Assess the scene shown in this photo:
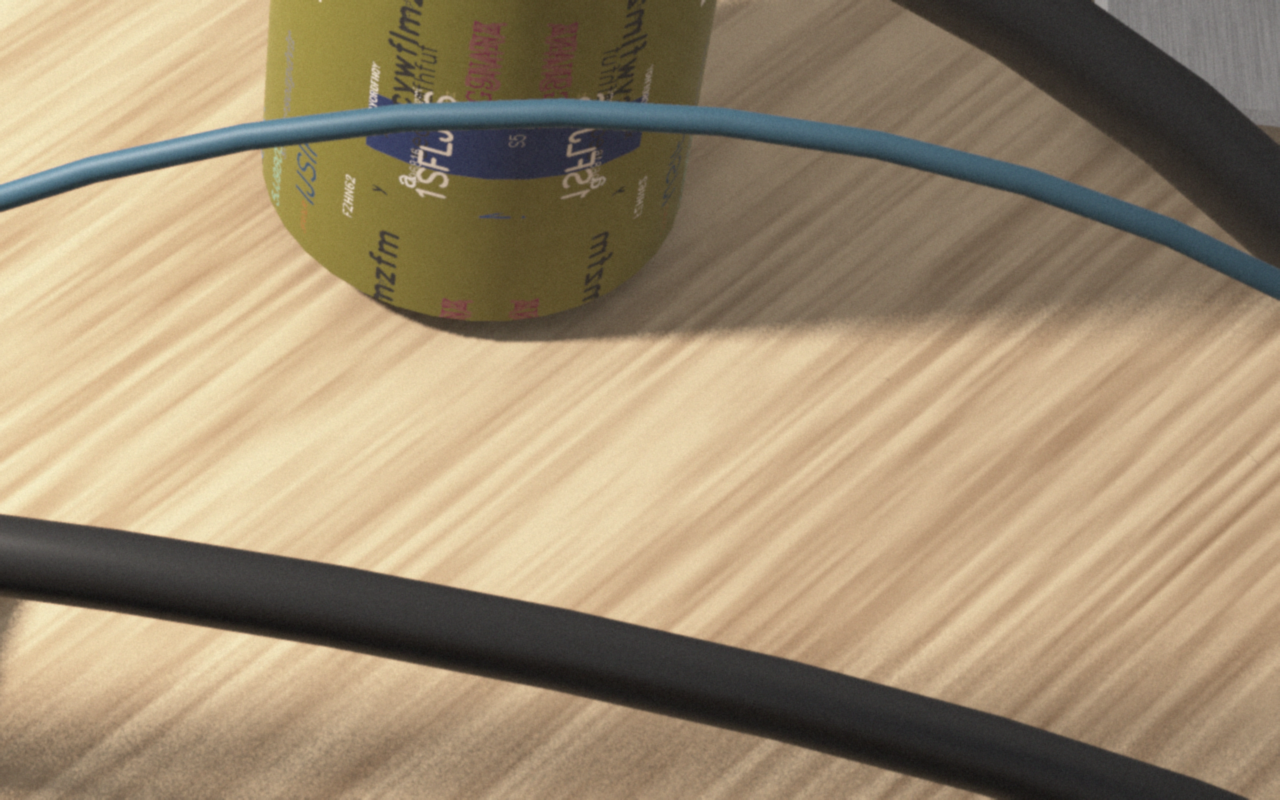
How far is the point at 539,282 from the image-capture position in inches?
26.75

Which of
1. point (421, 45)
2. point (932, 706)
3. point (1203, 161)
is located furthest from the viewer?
point (421, 45)

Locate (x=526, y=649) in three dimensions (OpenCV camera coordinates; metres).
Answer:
(-0.012, 0.026, 0.417)

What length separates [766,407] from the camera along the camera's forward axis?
687 millimetres

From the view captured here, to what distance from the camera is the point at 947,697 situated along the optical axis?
25.61 inches

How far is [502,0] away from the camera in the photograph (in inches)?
24.63

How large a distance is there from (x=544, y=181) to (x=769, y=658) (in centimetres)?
24.7

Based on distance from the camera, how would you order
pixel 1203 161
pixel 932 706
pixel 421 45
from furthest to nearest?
pixel 421 45
pixel 1203 161
pixel 932 706

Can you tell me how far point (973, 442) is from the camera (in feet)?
2.25

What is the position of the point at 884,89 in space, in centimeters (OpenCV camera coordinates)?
(4.6, -5.9, 74.2)

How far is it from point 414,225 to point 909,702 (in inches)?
10.23

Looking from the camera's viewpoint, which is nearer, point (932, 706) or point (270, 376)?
point (932, 706)

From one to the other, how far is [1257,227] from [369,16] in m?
0.17

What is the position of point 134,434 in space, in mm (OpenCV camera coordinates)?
(-86, 6, 667)

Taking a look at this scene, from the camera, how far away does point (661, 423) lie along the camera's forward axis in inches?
26.85

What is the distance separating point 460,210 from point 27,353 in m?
0.08

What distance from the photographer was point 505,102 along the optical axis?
1.604 feet

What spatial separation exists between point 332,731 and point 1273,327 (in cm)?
19.5

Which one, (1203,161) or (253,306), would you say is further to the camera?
(253,306)

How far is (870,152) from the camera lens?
48.1 centimetres

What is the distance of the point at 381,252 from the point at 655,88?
0.06 m

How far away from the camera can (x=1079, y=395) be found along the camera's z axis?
0.70 meters
